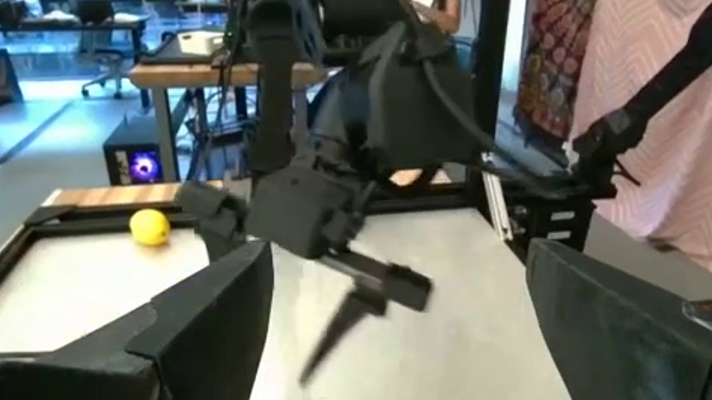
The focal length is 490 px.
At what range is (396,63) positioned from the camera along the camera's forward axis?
0.851ft

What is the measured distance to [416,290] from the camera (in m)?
0.306

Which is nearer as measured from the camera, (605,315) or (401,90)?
(605,315)

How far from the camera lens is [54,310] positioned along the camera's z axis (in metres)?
0.603

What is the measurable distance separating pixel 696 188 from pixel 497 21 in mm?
2146

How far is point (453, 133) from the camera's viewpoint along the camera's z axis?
0.879 feet

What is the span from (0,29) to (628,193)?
166.46 inches

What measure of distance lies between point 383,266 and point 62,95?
456.2cm

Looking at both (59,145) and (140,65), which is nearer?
(140,65)

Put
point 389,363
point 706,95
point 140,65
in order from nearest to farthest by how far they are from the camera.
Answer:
point 389,363 < point 140,65 < point 706,95

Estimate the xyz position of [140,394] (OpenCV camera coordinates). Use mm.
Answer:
(-24, 22, 55)

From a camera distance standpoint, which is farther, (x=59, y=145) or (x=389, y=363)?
(x=59, y=145)

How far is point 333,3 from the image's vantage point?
12.22 inches

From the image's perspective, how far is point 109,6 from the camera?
3.421m

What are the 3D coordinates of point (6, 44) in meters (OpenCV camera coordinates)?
(-2.611, -1.165, 3.560)

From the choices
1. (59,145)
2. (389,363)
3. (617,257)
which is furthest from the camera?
(59,145)

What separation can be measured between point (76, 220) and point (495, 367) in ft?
2.197

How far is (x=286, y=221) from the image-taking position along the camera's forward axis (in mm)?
290

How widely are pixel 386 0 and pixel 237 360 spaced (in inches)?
11.16

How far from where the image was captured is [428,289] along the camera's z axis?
30.7 centimetres

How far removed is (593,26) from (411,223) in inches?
106.86

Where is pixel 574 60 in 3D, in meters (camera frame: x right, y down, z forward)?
(1.477, -0.942, 3.243)

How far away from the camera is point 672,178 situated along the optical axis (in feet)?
7.888
